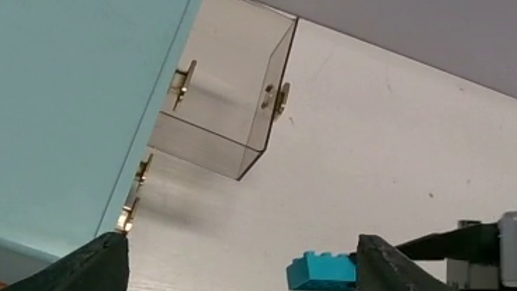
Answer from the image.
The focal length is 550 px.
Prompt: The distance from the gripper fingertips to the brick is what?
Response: Around 0.27m

